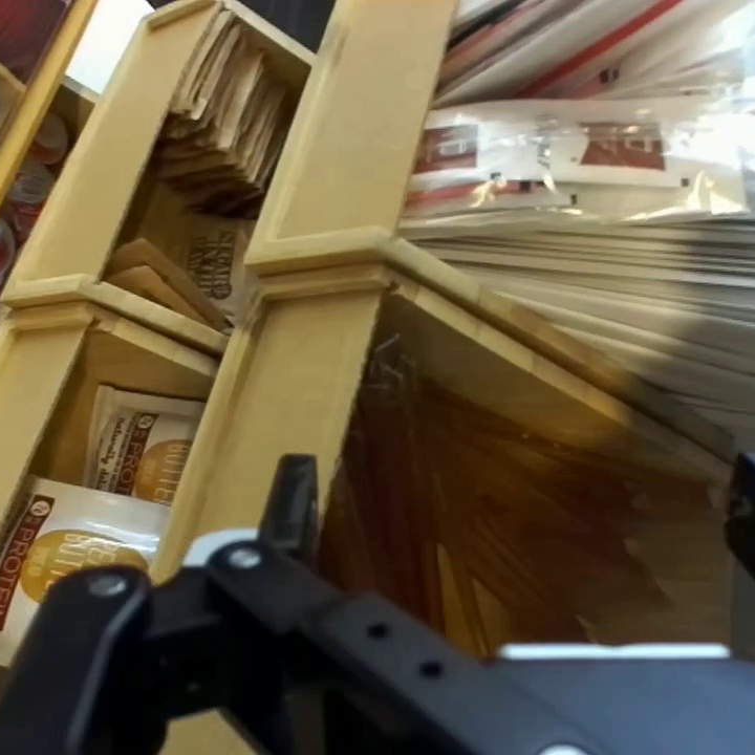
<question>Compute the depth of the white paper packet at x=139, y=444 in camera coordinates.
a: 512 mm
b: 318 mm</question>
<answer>b</answer>
